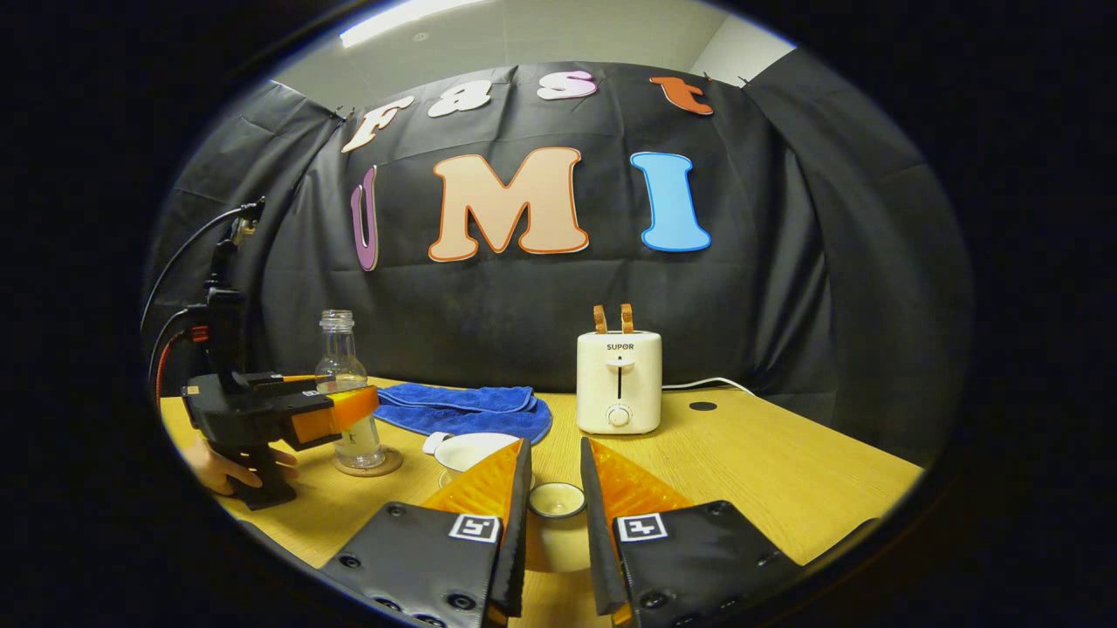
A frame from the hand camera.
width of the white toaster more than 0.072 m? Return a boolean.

True

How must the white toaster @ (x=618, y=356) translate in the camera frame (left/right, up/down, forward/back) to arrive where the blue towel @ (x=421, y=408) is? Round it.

Left: 0.33 m; down: 0.12 m; forward: 0.06 m

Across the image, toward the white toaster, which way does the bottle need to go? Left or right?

Right

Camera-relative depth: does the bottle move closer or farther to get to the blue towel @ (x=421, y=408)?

Farther

